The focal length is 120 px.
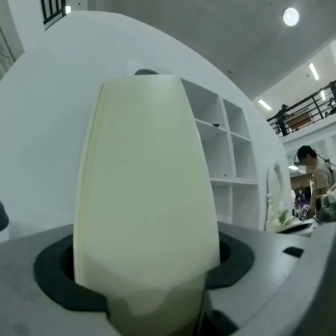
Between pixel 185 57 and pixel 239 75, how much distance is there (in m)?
4.428

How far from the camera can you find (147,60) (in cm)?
92.7

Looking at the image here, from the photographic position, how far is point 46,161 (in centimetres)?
48.5

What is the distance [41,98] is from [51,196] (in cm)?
66.7

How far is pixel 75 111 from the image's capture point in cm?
59.5

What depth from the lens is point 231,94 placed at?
4.724 feet

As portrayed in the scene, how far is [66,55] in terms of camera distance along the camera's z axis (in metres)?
0.590

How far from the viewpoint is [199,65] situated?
4.293 feet

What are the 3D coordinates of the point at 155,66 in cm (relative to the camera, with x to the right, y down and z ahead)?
(-4.9, -61.1, 61.8)

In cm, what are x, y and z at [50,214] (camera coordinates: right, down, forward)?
(-58.8, 26.2, 45.8)

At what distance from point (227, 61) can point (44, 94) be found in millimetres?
5424

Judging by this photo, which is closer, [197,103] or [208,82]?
[197,103]

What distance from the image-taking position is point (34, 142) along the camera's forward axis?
18.08 inches

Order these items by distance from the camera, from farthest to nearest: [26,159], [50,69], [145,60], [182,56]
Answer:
[182,56] > [145,60] > [50,69] > [26,159]

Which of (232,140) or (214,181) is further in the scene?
(232,140)

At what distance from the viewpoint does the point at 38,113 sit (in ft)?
1.562

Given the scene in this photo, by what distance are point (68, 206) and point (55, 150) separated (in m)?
0.324

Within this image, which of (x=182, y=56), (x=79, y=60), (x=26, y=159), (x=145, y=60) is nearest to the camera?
(x=26, y=159)

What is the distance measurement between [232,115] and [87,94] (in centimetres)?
118.2

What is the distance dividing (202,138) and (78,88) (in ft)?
3.108

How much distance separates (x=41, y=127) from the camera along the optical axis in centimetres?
48.2

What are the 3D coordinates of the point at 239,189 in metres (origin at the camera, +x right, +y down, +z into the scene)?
(0.579, 0.180, 0.977)

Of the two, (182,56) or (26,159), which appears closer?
(26,159)
